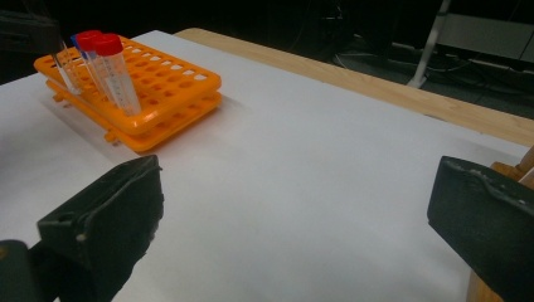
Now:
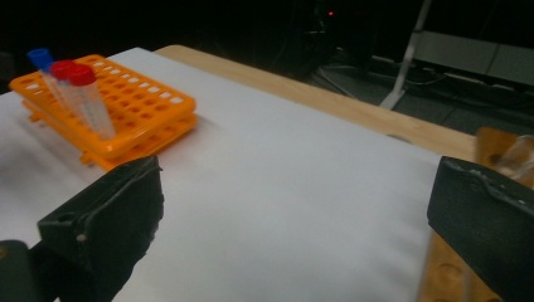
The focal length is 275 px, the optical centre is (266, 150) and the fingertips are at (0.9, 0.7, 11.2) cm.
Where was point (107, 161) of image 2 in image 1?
[132, 138]
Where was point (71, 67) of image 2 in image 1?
[97, 36]
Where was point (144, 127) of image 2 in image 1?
[168, 105]
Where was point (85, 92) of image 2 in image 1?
[111, 63]
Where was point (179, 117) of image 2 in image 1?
[203, 95]
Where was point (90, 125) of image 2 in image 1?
[115, 99]
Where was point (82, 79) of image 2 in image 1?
[109, 48]
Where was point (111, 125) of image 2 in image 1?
[136, 99]
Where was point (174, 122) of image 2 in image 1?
[198, 100]
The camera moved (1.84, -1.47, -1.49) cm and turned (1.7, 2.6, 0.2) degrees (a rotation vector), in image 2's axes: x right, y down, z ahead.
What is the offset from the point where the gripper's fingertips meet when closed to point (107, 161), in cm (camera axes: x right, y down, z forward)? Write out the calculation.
Match in image 1: (132, 138)
Lens distortion: small, but the parallax is too slight for a reliable depth
Estimated depth ~ 28.3 cm
Right of the camera ~ -16.5 cm
Down from the camera ~ 1.2 cm
Offset = (right, down, depth) - fingertips = (-16.5, 1.2, 28.3) - (0.9, 0.7, 11.2) = (-17.4, 0.5, 17.1) cm
Between the fingers? no
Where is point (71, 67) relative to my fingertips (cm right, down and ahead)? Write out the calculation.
Match in image 1: (97, 36)
Lens distortion: small
Corrected for the turn = (97, 36) rotated by (-1.7, -2.6, -0.2) degrees = (81, 43)
Disparity in y = 43 - 67 = -24 px
Pixels from centre = 43 - 150 = -107 px
Depth = (focal length * move down - pixels from centre * move ahead) / disparity = (275 * (-1.47) - (-107) * (-1.49)) / (-24) = (-404.25 - 159.43) / (-24) = -563.68 / (-24) = 23.5 cm
Right of the camera ~ -16.9 cm
Down from the camera ~ -7.2 cm
Offset = (right, down, depth) - fingertips = (-16.9, -7.2, 23.5) - (0.9, 0.7, 11.2) = (-17.8, -7.9, 12.3) cm
Between the fingers? no
